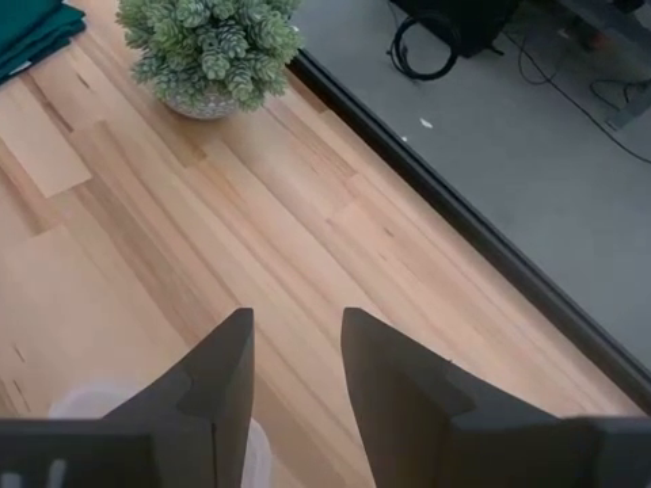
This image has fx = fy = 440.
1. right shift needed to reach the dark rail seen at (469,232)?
Yes
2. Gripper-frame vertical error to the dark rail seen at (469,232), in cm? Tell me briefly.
Move 8.1 cm down.
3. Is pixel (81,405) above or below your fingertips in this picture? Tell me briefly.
In the picture, pixel (81,405) is below the fingertips.
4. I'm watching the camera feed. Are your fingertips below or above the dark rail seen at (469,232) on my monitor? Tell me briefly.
The fingertips appear below the dark rail seen at (469,232) in the picture.
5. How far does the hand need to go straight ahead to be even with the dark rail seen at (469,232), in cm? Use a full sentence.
Depth-wise, along the approach, the dark rail seen at (469,232) lies in front of the fingers by 31.0 cm.
